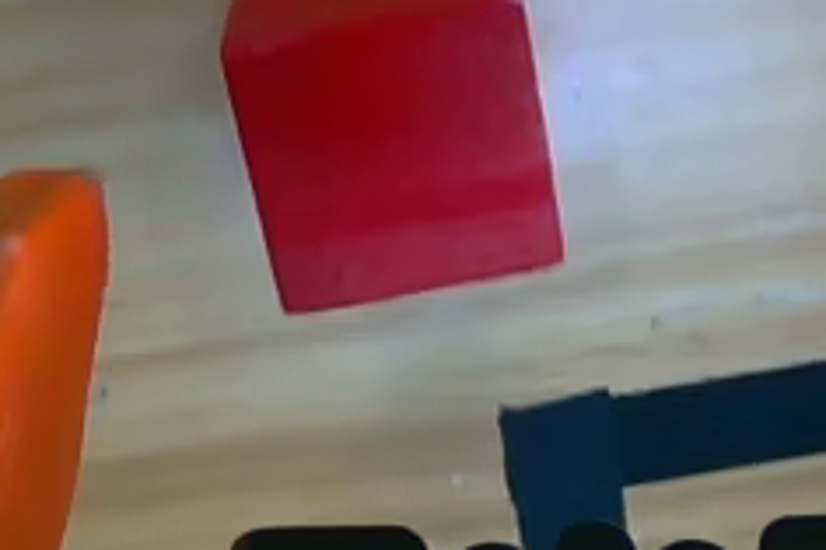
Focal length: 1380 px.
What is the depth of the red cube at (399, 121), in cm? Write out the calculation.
Physical size ≈ 3.9 cm
Edge pixels: (248, 152), (536, 94)
Apparent size = sqrt((536 - 248)^2 + (152 - 94)^2) = 294 px
Depth = focal length * physical size / apparent size = 1380 * 3.9 / 294 = 18.3 cm
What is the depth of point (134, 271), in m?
0.232
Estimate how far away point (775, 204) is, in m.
0.235
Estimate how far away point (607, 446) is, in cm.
24.9
